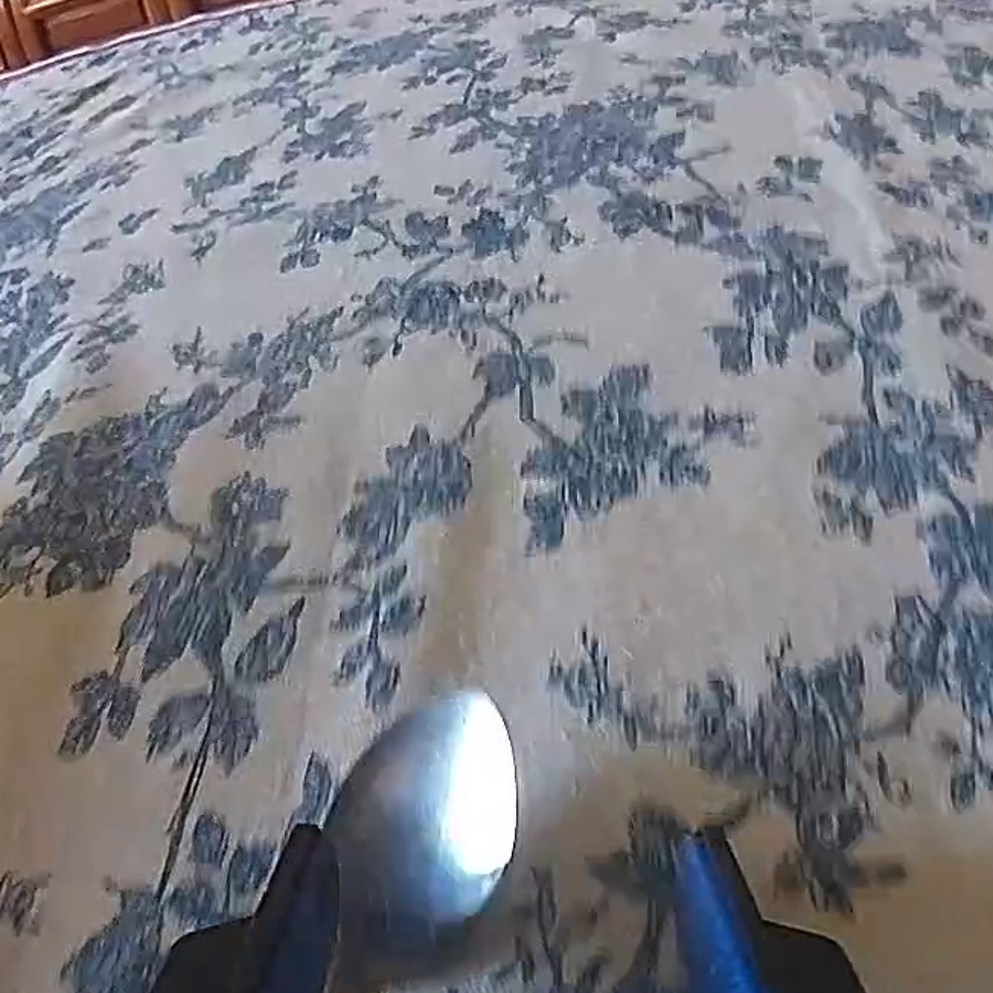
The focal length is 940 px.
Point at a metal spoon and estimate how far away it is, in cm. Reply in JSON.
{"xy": [422, 823], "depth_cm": 12.5}
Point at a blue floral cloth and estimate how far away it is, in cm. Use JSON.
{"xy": [905, 445], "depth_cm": 17.6}
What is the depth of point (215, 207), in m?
0.292
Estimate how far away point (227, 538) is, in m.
0.185
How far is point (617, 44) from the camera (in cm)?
35.0
